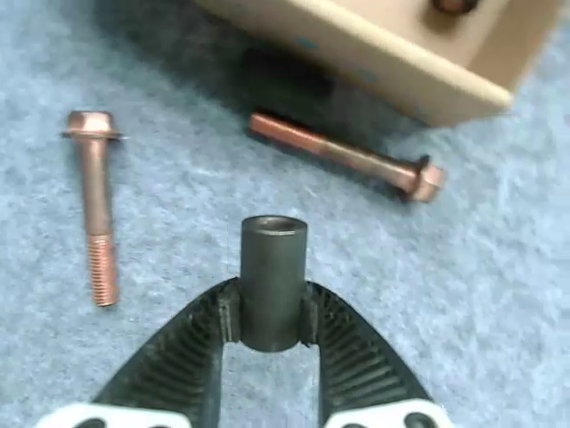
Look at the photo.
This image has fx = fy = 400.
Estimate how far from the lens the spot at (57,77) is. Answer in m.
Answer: About 0.152 meters.
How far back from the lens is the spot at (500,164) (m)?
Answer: About 0.156 meters.
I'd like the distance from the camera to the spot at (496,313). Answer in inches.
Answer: About 6.4 inches.
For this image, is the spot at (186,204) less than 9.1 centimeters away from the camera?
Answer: No.
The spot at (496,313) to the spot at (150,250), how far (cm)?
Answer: About 14.2 centimeters.
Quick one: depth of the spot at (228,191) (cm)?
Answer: About 15.8 centimeters.
